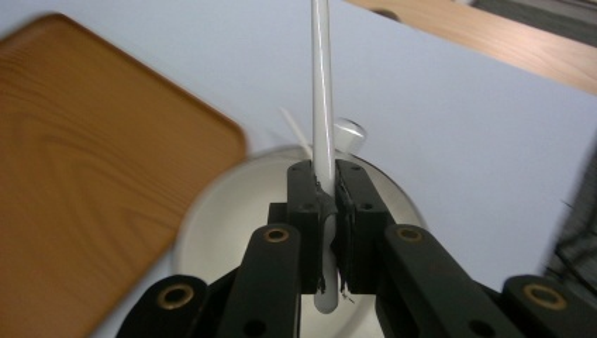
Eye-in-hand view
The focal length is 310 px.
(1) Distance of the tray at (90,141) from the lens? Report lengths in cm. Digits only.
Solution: 30.7
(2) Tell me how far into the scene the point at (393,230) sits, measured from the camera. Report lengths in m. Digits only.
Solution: 0.073
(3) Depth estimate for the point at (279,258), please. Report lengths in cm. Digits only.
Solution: 6.3
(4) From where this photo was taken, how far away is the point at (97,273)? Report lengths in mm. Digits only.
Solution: 244
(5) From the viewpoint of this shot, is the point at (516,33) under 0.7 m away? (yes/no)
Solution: Yes.
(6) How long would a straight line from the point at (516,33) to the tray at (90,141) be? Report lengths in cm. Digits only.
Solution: 49.3
